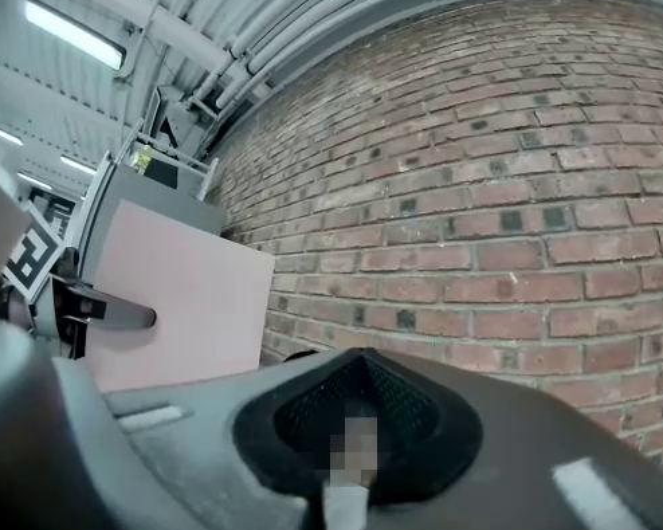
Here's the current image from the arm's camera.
> Is the point at (297, 340) more distant from the camera than 30 cm?
yes
> Give me the depth of the point at (277, 295). Give it in cm. Number only.
61.7
> Between the point at (364, 252) and the point at (369, 360), which is further from where the shot was taken?
point at (364, 252)
> ok so the point at (328, 403) and the point at (334, 341), which one is further away from the camera in this shot
point at (334, 341)
